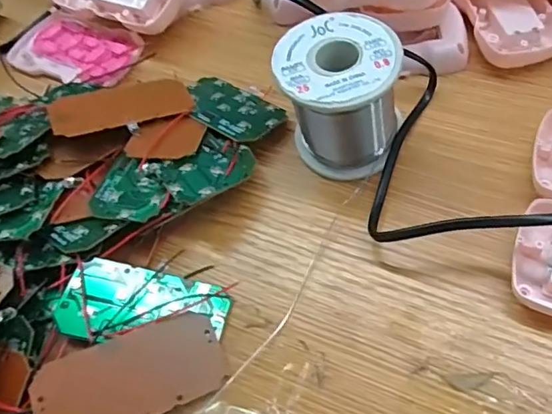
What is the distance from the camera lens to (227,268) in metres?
0.28

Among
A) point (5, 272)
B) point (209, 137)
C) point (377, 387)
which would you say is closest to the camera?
point (377, 387)

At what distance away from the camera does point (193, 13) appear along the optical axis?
1.265ft

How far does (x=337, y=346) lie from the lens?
246 millimetres

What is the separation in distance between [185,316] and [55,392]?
0.06 m

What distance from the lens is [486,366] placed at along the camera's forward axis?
8.85 inches

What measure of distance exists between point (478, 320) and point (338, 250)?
3.01 inches

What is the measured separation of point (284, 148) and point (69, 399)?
160 mm

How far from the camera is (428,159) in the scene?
0.28 metres

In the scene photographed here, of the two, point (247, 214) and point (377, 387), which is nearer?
point (377, 387)

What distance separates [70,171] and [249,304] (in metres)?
0.12

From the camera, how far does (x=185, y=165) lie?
0.29m

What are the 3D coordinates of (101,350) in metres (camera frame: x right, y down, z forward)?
(-0.073, 0.062, 0.253)

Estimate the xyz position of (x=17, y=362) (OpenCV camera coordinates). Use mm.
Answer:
(-111, 68, 263)

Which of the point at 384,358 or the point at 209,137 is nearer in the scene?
the point at 384,358

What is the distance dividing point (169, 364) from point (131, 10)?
23.6cm

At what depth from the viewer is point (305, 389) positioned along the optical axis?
24.0 cm

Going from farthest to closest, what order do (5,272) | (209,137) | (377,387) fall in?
(209,137) > (5,272) > (377,387)

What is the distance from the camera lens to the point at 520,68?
300 millimetres

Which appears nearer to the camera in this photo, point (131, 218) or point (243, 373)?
point (243, 373)

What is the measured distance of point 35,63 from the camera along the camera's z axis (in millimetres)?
392

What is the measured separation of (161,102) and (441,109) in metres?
0.17

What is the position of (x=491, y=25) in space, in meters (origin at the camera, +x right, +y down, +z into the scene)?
(0.135, -0.114, 0.307)
